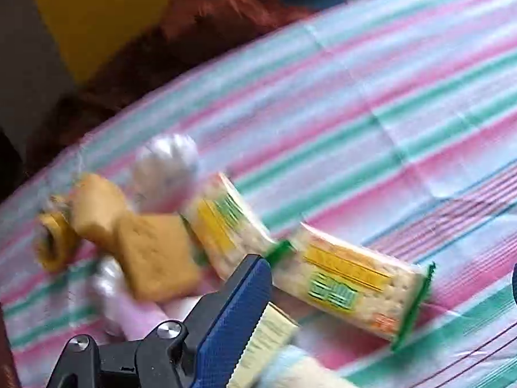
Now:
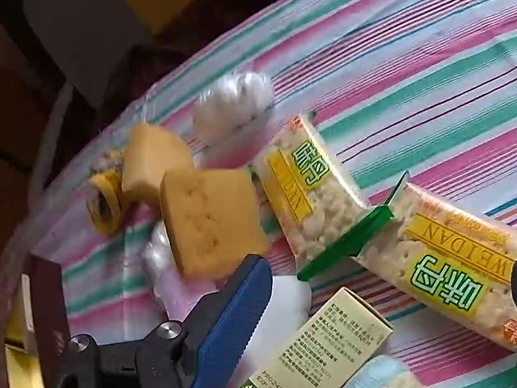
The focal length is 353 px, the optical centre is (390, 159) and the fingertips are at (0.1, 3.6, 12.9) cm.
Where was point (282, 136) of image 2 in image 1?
[206, 189]
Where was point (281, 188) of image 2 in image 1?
[209, 229]
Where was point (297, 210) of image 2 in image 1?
[222, 245]
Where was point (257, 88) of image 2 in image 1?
[187, 150]
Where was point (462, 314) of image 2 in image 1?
[345, 312]
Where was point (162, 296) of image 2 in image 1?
[116, 318]
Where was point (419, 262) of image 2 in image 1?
[313, 278]
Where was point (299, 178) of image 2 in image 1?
[222, 221]
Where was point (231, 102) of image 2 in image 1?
[165, 160]
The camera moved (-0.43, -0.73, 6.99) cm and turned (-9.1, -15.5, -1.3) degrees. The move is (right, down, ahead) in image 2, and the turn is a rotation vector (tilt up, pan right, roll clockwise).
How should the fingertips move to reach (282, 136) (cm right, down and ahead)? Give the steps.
Same point in image 1: (206, 189)
Lens distortion: too large to triangulate
Estimated depth ≈ 22.7 cm
Right of the camera ≈ -7.2 cm
Down from the camera ≈ -1.5 cm
Offset = (right, down, depth) − fingertips = (-7.2, -1.5, 22.7) − (0.1, 3.6, 12.9) = (-7.3, -5.1, 9.8) cm
Between the fingers? no
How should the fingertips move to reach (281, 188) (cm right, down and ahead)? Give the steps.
Same point in image 1: (209, 229)
Lens distortion: too large to triangulate
Estimated depth ≈ 20.3 cm
Right of the camera ≈ -6.5 cm
Down from the camera ≈ 1.8 cm
Offset = (right, down, depth) − fingertips = (-6.5, 1.8, 20.3) − (0.1, 3.6, 12.9) = (-6.6, -1.8, 7.4) cm
Between the fingers? no
